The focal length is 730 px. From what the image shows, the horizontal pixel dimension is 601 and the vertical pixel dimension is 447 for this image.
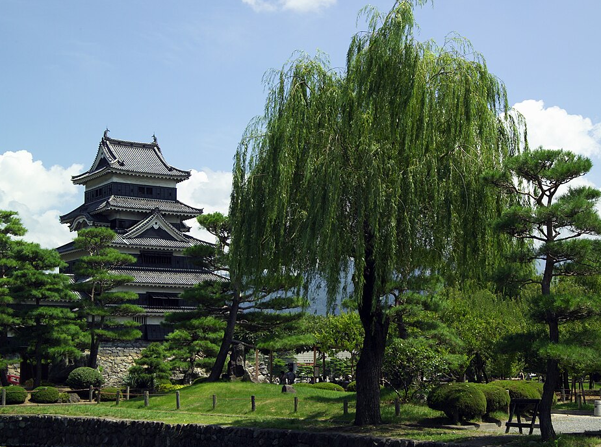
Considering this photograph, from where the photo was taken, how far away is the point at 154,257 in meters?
40.0

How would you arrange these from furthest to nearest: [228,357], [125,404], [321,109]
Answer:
[228,357] > [125,404] > [321,109]

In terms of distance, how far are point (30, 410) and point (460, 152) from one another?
1669 cm

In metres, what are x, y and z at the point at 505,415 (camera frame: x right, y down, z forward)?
(5.53, 5.18, 19.89)

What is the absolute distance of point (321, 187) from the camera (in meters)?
16.2

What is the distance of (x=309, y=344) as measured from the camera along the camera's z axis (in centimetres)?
3038

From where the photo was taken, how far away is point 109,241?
112 ft

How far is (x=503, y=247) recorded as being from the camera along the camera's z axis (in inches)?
648

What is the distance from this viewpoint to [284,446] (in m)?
16.8

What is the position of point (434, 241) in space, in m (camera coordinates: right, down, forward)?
(2.99, 0.39, 16.41)

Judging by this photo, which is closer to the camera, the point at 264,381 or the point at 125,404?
the point at 125,404

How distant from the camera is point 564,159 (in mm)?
14237

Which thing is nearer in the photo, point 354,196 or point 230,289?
point 354,196

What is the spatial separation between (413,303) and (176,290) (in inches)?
783

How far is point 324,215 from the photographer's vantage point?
16039mm

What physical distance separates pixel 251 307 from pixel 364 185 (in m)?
14.9

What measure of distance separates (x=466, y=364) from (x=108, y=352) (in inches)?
712

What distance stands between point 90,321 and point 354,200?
22.5 meters

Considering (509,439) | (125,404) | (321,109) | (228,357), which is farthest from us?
(228,357)

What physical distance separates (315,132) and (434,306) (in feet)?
26.5

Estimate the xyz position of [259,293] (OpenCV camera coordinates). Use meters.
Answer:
(-1.65, 2.83, 29.56)

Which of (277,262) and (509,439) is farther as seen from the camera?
(277,262)

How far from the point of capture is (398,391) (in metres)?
23.0
